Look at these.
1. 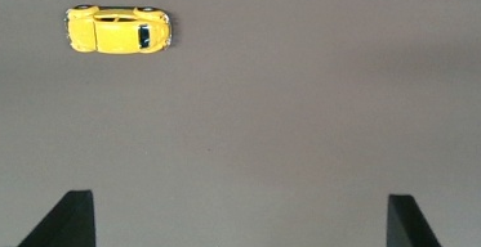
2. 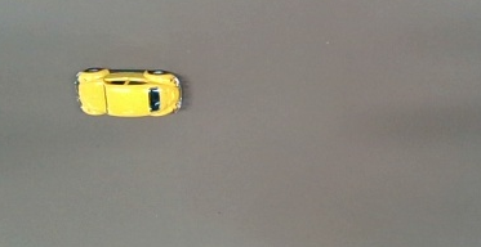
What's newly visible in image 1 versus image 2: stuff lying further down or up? Down
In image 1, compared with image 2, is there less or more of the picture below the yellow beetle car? More
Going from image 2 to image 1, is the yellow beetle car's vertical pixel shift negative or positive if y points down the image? Negative
